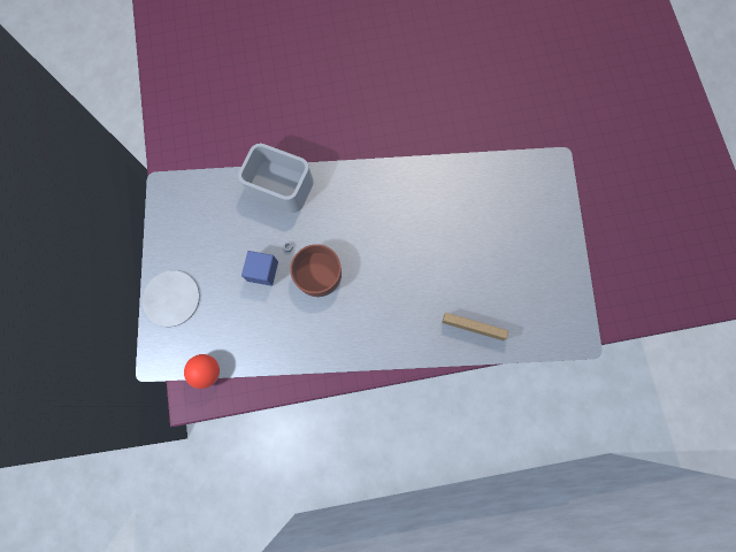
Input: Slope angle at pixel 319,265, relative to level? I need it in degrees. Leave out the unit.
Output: 0
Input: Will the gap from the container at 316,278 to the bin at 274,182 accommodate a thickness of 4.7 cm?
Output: Yes
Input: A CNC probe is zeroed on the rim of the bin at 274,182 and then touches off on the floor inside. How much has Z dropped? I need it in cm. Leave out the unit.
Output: 5.0
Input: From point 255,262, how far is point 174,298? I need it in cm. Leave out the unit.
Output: 14.4
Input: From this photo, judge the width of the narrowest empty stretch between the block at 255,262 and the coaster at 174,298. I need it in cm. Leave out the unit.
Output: 7.6
